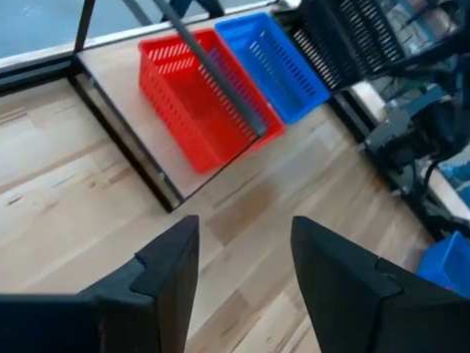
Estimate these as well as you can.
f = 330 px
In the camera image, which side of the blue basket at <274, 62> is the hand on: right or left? Left
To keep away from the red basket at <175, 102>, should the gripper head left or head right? Right
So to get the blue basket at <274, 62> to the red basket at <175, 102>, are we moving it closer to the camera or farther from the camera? Closer
